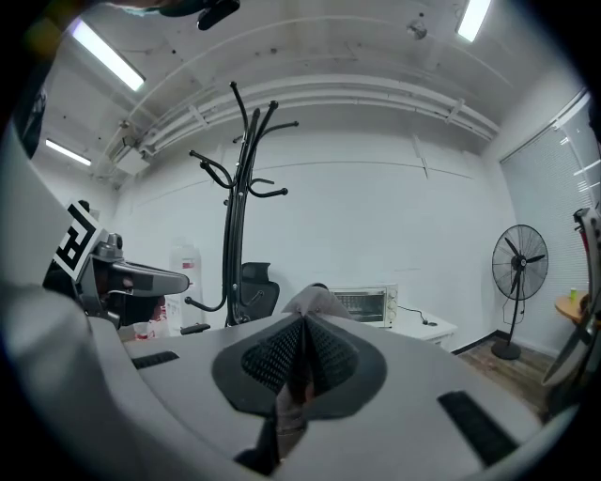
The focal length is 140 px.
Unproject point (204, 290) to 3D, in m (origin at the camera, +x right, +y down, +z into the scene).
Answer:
(-1.162, 0.574, 1.407)

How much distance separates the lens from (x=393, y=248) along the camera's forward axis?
1.19m

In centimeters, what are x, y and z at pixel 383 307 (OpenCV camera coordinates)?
(44.6, 37.2, 69.5)

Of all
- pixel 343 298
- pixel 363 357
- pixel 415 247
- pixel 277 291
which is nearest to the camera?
pixel 363 357

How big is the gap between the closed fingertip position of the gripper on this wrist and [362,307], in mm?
774

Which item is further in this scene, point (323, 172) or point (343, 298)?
point (323, 172)

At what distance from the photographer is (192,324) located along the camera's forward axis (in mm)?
1210

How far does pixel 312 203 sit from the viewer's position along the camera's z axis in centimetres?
135.8

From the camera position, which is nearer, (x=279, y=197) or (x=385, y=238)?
(x=385, y=238)

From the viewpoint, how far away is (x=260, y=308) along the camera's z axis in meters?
1.03

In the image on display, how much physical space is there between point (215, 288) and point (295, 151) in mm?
1795

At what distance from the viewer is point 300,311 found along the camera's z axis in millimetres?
106

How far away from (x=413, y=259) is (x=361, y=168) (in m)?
1.05

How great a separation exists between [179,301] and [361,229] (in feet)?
6.41

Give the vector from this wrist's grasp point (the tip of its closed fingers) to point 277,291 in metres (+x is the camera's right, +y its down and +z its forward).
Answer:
(-0.194, 0.327, 0.923)

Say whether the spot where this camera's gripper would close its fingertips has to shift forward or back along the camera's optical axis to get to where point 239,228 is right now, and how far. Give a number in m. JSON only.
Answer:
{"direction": "forward", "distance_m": 0.249}

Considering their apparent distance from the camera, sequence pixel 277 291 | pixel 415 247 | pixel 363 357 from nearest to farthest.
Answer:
pixel 363 357
pixel 277 291
pixel 415 247

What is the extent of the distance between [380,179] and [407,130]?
1.02 m

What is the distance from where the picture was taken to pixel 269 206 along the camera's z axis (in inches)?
55.81

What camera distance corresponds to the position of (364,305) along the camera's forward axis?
2.367 ft

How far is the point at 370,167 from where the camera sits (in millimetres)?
1325

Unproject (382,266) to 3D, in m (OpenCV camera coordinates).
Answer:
(0.717, 0.227, 1.191)

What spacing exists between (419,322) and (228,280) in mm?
1102

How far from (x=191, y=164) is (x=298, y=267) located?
2286 mm

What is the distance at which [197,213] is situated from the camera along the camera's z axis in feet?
5.10

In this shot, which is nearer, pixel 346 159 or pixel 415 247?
pixel 415 247

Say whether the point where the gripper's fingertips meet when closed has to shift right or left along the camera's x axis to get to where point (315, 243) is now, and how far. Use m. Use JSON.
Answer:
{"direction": "right", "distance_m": 0.109}
